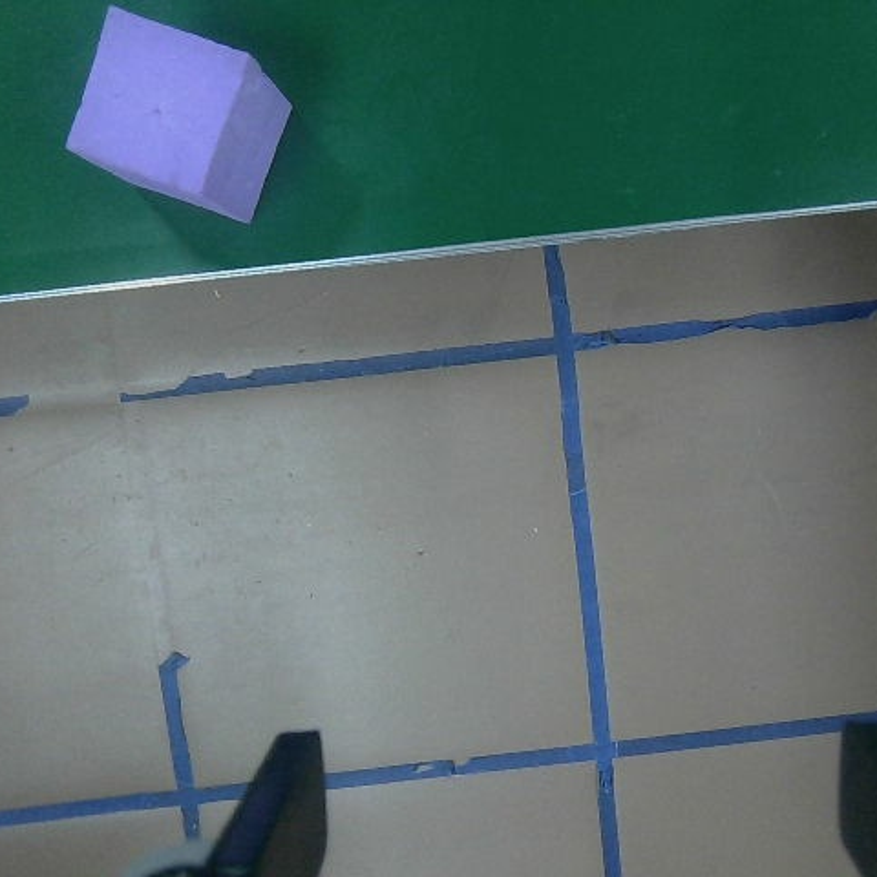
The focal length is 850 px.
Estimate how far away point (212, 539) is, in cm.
48.2
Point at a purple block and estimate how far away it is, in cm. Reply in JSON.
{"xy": [183, 114], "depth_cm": 33.2}
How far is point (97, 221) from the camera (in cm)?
38.4
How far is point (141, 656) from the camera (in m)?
0.488
